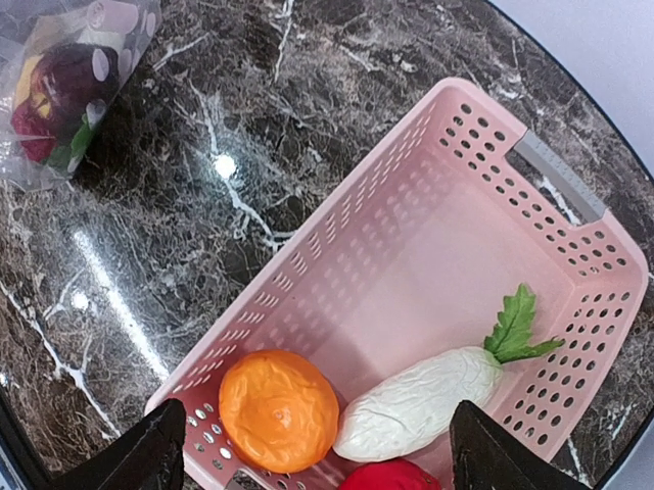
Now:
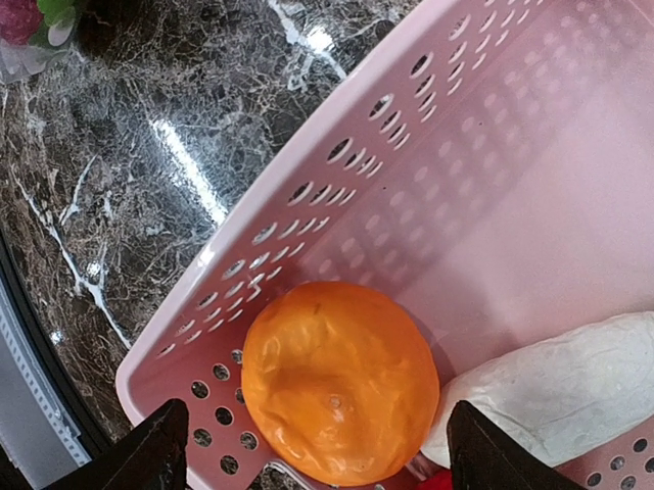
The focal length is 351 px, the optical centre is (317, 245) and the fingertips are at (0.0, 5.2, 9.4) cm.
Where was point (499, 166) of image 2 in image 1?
[359, 281]
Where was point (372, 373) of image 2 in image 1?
[298, 390]
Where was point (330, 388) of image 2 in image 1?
[276, 405]
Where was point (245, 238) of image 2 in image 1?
[236, 318]
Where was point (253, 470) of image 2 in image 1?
[231, 470]
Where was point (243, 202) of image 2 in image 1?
[238, 300]
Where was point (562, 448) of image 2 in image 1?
[420, 428]
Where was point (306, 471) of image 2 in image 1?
[265, 464]
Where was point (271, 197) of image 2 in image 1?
[250, 297]
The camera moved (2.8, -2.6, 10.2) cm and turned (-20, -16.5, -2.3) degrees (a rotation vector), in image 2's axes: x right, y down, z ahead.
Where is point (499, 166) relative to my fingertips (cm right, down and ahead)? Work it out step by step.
In image 1: (359, 281)
Lens distortion: too large to triangulate
Depth ≈ 13.1 cm
Right of the camera ≈ 7.6 cm
Down from the camera ≈ -3.3 cm
Offset = (right, down, depth) - fingertips = (7.6, -3.3, 13.1) - (0.0, 5.2, 9.4) = (7.6, -8.5, 3.7) cm
Would closing now pinch that exact spot? no
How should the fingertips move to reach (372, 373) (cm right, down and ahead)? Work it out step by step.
In image 1: (298, 390)
Lens distortion: small
Without the rotation = (298, 390) rotated by (20, 16.5, 2.3) degrees = (396, 262)
Shift in y = 262 - 373 = -111 px
Pixels from centre = 262 - 245 = 17 px
Depth = (focal length × move down - pixels from centre × move ahead) / shift = (351 × (-2.6) - 17 × 10.2) / (-111) = (-912.6 - 173.4) / (-111) = -1086 / (-111) = 9.8 cm
Right of the camera ≈ 1.6 cm
Down from the camera ≈ 3.8 cm
Offset = (right, down, depth) - fingertips = (1.6, 3.8, 9.8) - (0.0, 5.2, 9.4) = (1.6, -1.4, 0.4) cm
Would closing now pinch that exact spot? maybe
